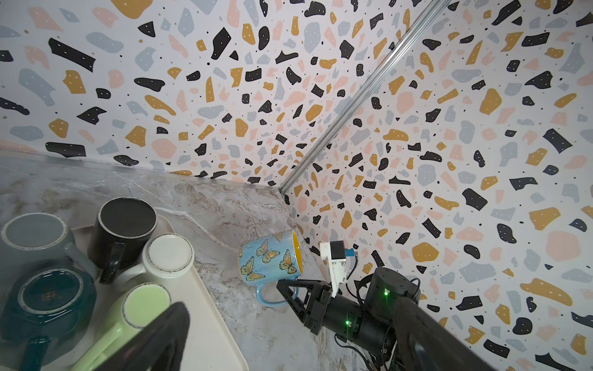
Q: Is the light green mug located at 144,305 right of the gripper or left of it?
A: Left.
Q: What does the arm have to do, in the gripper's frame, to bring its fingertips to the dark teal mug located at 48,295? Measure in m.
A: Left: 0.26 m, then down: 0.10 m, then forward: 0.09 m.
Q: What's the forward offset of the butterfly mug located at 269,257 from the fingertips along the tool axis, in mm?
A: 230 mm.
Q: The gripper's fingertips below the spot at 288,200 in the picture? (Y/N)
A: Y.
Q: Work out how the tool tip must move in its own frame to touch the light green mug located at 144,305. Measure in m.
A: Left: 0.19 m, then down: 0.16 m, then forward: 0.12 m.
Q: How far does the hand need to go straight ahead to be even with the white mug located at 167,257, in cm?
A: 20 cm.
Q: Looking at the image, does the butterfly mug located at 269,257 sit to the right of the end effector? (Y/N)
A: N.
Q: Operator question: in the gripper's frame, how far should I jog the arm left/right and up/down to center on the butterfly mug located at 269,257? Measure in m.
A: Left: 0.04 m, then down: 0.18 m.
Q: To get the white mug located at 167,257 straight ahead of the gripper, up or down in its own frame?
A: Down.
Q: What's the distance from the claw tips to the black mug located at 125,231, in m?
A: 0.34 m.
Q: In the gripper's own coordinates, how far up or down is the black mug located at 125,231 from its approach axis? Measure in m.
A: Down: 0.10 m.
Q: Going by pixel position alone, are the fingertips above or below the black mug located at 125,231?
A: Below.
